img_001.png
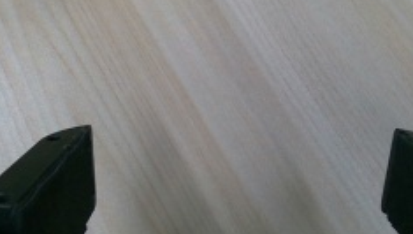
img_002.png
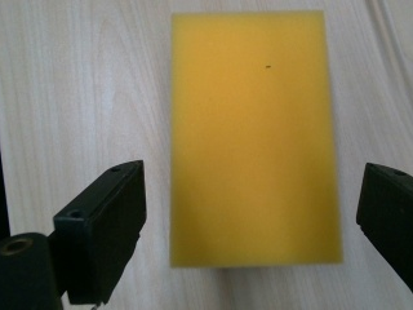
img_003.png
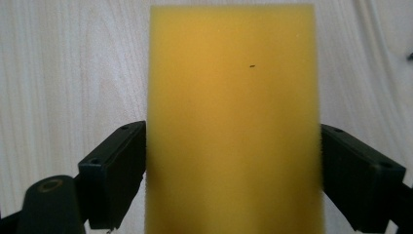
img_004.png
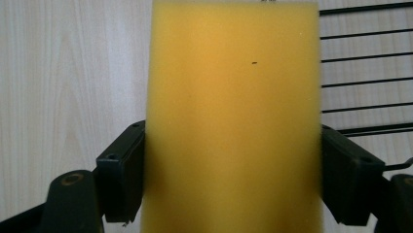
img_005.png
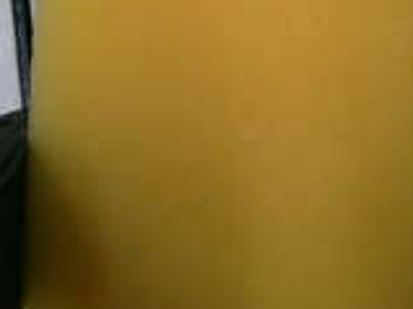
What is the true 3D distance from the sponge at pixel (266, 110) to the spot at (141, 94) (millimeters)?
18
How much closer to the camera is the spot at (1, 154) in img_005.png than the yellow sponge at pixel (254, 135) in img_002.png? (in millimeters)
37
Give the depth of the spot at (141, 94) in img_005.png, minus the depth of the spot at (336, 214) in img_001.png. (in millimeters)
-56
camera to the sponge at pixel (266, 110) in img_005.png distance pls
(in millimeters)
79
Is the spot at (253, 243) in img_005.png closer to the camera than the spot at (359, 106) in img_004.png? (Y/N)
Y.
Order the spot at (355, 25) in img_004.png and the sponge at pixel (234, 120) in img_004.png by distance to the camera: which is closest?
sponge at pixel (234, 120) in img_004.png
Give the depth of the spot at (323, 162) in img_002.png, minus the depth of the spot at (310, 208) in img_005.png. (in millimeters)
35
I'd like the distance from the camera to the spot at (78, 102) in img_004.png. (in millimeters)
180
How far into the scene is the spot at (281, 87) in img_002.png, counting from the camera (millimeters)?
119
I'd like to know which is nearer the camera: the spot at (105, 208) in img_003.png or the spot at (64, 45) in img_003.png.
spot at (105, 208) in img_003.png
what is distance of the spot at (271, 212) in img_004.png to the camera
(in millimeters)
76
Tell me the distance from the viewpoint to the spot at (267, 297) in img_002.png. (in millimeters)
142
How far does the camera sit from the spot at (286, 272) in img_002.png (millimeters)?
143
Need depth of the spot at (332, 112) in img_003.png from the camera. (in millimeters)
117
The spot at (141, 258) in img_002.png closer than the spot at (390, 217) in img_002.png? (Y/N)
N.
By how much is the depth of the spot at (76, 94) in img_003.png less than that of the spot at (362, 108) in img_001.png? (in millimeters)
21
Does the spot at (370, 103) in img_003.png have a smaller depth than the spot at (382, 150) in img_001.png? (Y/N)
Y.
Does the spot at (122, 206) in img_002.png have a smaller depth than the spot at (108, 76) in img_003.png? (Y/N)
Y.
